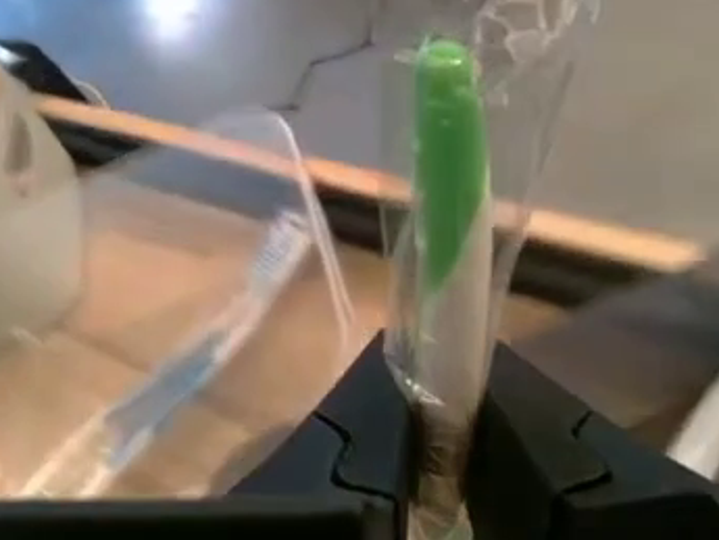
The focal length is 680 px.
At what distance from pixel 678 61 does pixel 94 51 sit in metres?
1.79

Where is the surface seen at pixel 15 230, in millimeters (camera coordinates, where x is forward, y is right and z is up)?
(316, -160, 19)

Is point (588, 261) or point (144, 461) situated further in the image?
point (144, 461)

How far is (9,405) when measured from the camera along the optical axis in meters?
0.34

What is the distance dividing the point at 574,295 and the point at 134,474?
197 millimetres

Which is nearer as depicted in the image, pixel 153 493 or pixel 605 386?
pixel 605 386

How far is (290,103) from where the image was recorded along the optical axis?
1.75 metres

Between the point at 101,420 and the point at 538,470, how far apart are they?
10.57 inches

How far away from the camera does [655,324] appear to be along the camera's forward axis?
24.5 centimetres

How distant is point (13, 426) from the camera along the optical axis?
329 mm

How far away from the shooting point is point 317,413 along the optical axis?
0.08 metres

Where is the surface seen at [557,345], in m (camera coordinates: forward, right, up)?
(0.256, 0.075, -0.028)

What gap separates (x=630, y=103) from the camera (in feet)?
4.55

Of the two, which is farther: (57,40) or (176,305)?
(57,40)

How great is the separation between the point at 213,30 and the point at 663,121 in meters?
1.36

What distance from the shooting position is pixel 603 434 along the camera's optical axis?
0.227 feet

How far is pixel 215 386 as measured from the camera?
0.30 meters

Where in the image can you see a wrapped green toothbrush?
(449,151)
